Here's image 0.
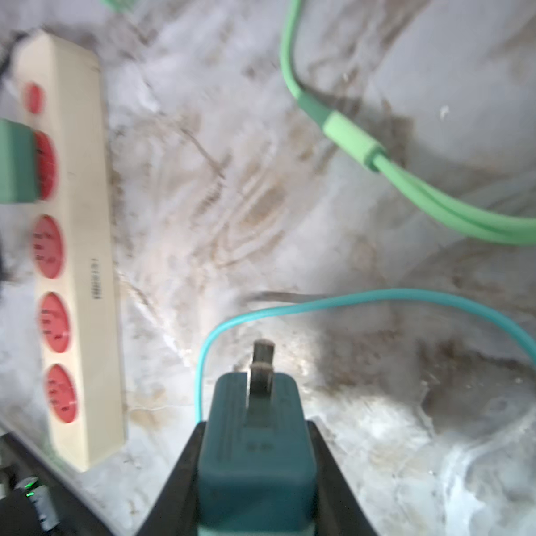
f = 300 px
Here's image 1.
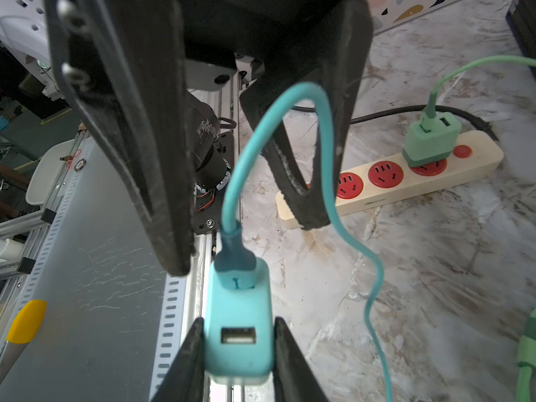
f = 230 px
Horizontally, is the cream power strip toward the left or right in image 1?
right
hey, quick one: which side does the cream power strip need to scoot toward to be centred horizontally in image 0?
right
